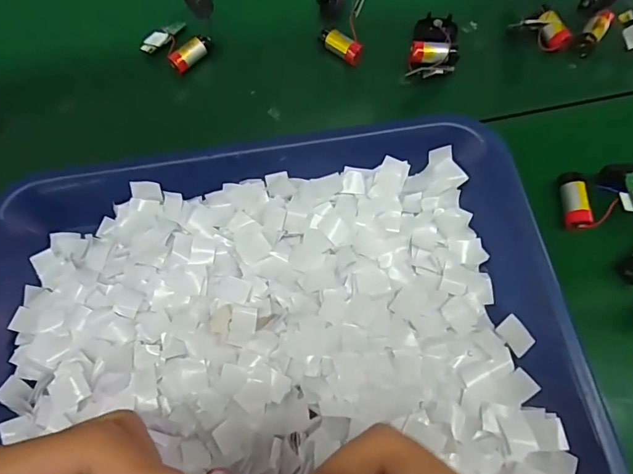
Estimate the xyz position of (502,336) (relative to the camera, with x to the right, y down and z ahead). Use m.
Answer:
(0.109, 0.058, 0.266)

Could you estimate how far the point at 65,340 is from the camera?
258mm

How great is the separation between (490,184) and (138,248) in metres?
0.23

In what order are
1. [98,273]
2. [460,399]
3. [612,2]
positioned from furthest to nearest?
[612,2]
[98,273]
[460,399]

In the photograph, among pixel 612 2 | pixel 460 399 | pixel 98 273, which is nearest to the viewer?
pixel 460 399

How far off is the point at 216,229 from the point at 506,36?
286 mm

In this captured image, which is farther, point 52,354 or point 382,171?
point 382,171

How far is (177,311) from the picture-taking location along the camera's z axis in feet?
0.87

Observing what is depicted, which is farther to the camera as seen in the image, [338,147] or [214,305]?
[338,147]

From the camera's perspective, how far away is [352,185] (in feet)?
0.99

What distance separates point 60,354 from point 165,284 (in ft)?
0.23

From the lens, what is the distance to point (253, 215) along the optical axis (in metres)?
0.29

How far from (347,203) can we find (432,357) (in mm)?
109

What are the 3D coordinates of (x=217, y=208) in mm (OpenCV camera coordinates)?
(-66, -19, 294)

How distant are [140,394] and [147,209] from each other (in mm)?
117

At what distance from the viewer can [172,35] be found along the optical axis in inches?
14.23

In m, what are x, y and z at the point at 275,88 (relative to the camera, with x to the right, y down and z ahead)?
(-0.033, -0.120, 0.358)

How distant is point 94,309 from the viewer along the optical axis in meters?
0.26

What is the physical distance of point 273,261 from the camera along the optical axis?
0.28 metres

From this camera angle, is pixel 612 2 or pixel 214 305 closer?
pixel 214 305

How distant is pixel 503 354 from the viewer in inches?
10.26

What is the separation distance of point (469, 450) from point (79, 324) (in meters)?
0.23

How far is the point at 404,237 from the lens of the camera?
285mm
